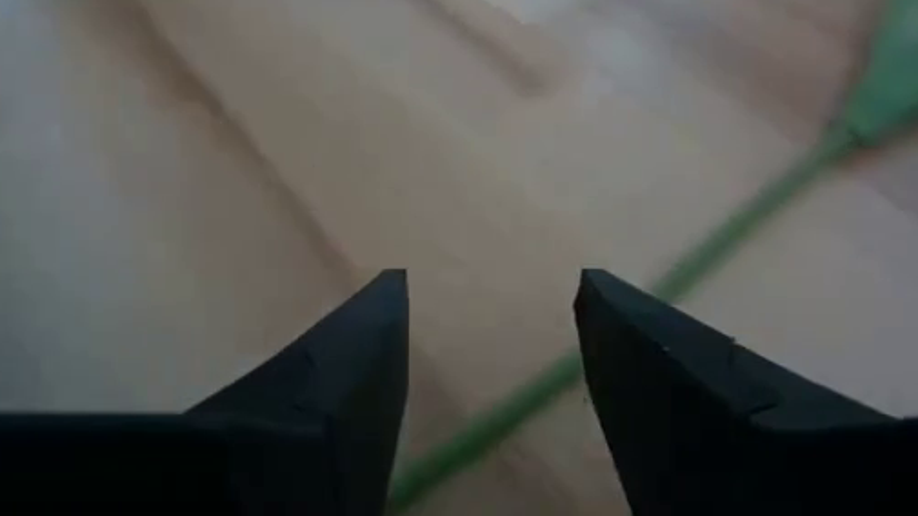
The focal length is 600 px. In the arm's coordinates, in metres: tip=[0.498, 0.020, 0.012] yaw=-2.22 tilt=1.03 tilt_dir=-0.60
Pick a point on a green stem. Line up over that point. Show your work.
Green stem: pixel (464, 449)
Spot straight below the gripper: (502, 350)
Offset right in the picture ≈ -0.009 m
Offset up in the picture ≈ -0.021 m
Picture right, in the arm's axes = (cos(yaw), sin(yaw)) = (cos(-2.22), sin(-2.22)) = (-0.605, -0.797)
Picture up, in the arm's axes = (-sin(yaw), cos(yaw)) = (0.797, -0.605)
Move = offset right * picture right + offset up * picture up = -0.009 * (-0.605, -0.797) + (-0.021) * (0.797, -0.605) = (-0.011, 0.020) m
Goal = tip + move = (0.498, 0.020) + (-0.011, 0.020) = (0.487, 0.040) m
Distance to move = sqrt((-0.011)^2 + 0.020^2) = 0.023 m
Already lined up (within 0.02 m)? 0.023 >= 0.02, so no
